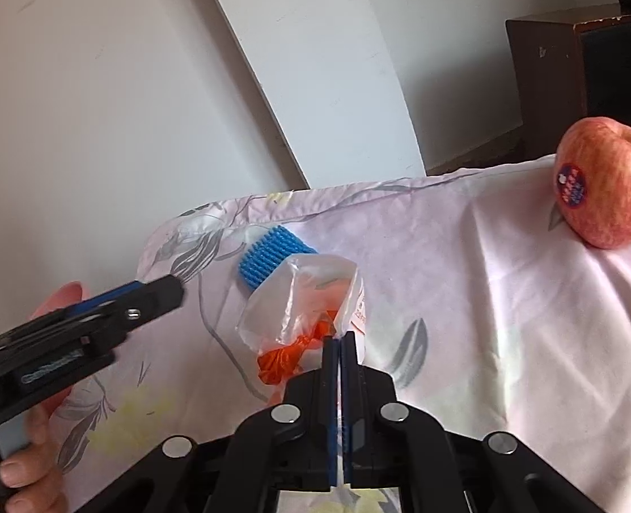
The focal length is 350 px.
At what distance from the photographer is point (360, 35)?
0.591 m

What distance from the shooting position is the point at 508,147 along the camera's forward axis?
108.1 centimetres

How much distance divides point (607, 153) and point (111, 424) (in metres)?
0.391

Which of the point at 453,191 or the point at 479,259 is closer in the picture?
the point at 479,259

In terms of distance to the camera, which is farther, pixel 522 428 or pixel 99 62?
pixel 99 62

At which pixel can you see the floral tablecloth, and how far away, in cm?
(533, 334), 15.6 cm

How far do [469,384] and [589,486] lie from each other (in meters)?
0.084

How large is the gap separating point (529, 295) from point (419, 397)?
86 millimetres

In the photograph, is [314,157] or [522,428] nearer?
[522,428]

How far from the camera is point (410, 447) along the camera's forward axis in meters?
0.066

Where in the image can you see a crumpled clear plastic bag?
[304, 297]

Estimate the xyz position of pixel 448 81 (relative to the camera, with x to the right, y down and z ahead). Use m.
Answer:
(0.407, -0.544, 0.933)

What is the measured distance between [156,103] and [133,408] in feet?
2.122

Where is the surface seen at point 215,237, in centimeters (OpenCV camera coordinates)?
(-10.6, -2.0, 36.1)

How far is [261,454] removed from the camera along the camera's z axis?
6.6 centimetres

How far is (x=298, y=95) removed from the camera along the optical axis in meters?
0.631

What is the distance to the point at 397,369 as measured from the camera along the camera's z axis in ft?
0.592

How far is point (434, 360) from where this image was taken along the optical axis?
0.575 ft

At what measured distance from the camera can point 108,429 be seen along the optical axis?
0.225 metres
